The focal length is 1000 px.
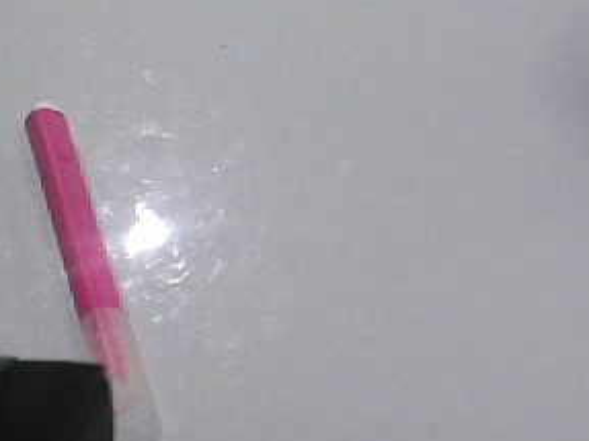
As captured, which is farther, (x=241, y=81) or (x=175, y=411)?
(x=241, y=81)

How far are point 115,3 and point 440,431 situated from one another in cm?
23.9

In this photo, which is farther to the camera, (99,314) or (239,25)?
(239,25)

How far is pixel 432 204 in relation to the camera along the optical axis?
39.2cm

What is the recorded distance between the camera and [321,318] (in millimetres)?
373

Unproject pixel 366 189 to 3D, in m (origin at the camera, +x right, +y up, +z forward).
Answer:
(0.028, 0.012, 0.398)

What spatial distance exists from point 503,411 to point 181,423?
0.370ft

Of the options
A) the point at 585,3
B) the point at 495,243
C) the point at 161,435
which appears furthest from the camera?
the point at 585,3

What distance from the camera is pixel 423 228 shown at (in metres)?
0.387

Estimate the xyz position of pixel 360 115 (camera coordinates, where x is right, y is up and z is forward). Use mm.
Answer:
(27, 43, 415)

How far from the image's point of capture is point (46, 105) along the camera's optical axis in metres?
0.430

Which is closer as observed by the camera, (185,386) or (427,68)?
(185,386)

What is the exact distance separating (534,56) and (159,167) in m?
0.164

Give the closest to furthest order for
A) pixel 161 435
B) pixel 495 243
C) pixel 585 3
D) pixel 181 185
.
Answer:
1. pixel 161 435
2. pixel 495 243
3. pixel 181 185
4. pixel 585 3

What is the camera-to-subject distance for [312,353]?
0.366 metres

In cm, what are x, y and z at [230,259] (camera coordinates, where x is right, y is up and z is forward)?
(-2.4, -1.5, 38.8)

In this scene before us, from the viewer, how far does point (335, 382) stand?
360 millimetres

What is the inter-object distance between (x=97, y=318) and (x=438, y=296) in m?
0.124

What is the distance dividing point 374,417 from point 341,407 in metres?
0.012

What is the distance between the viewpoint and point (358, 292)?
37.6 cm

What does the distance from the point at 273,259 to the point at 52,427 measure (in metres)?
0.287

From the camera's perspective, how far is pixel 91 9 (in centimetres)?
45.5

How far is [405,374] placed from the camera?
0.359 metres
